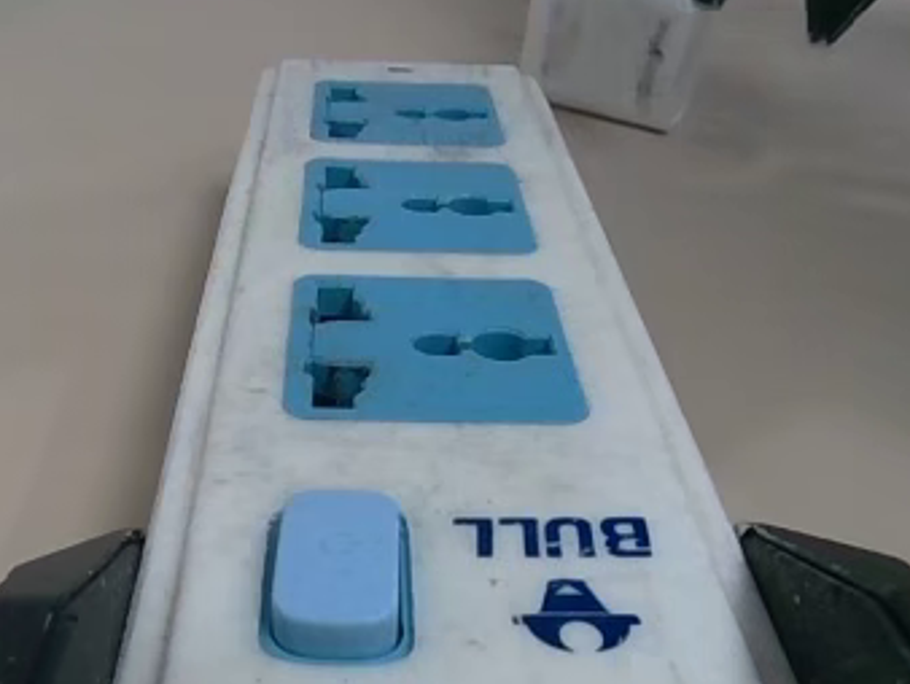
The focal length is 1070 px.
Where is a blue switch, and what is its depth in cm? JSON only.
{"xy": [340, 553], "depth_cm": 9.0}
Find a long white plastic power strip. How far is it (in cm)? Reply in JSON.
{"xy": [453, 679], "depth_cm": 8.4}
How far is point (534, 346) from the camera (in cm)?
12.7
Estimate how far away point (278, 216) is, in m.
0.154
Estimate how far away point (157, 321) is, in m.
0.191
